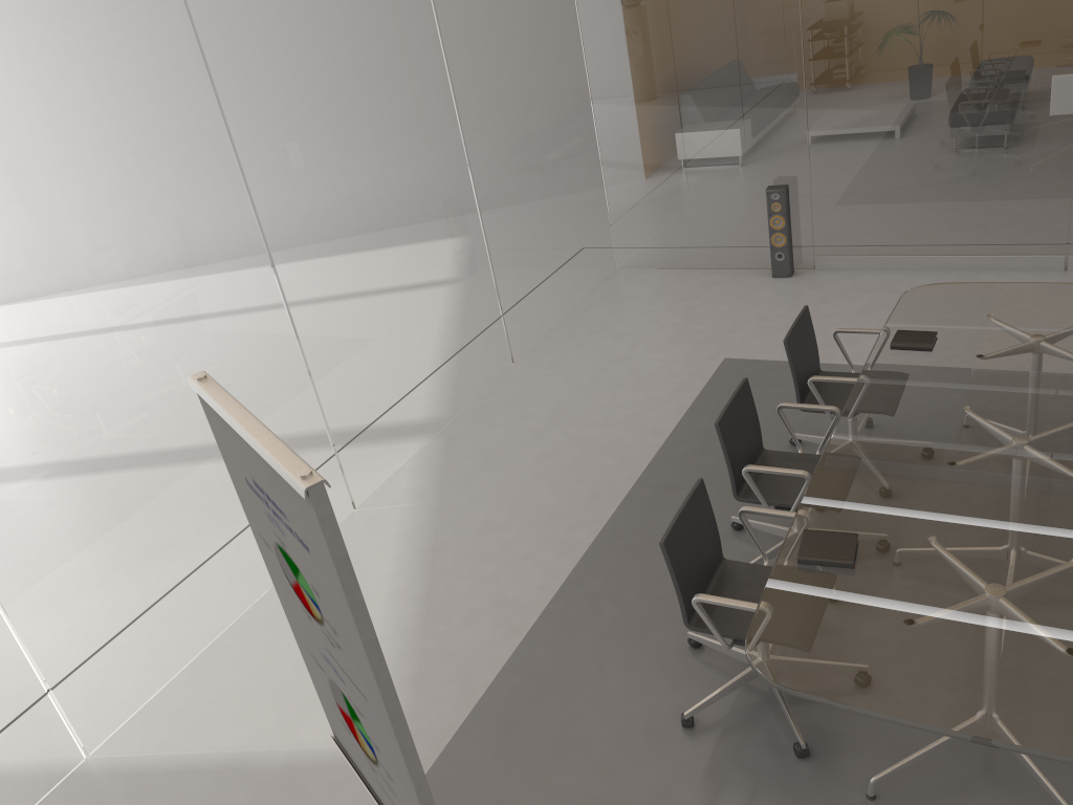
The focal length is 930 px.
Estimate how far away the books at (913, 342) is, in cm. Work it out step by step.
Edges: (892, 339), (936, 341)
Actual size ~ 20.7 cm
Apparent size = sqrt((936 - 892)**2 + (341 - 339)**2) = 44 px
Depth = focal length * actual size / apparent size = 930 * 20.7 / 44 = 437.5 cm
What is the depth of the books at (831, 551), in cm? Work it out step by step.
Edges: (799, 546), (857, 551)
Actual size ~ 19.7 cm
Apparent size = sqrt((857 - 799)**2 + (551 - 546)**2) = 58 px
Depth = focal length * actual size / apparent size = 930 * 19.7 / 58 = 315.9 cm
